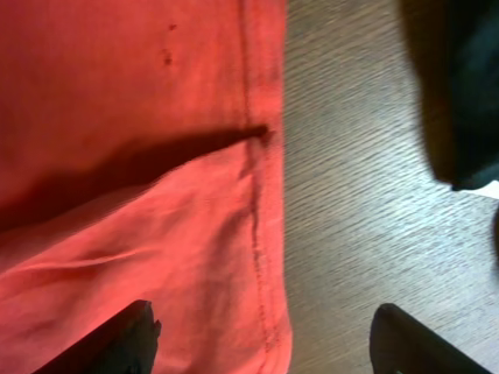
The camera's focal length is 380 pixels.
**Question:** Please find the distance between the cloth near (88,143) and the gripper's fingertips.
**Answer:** Roughly 3.9 in.

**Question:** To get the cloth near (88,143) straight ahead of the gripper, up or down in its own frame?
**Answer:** Up.

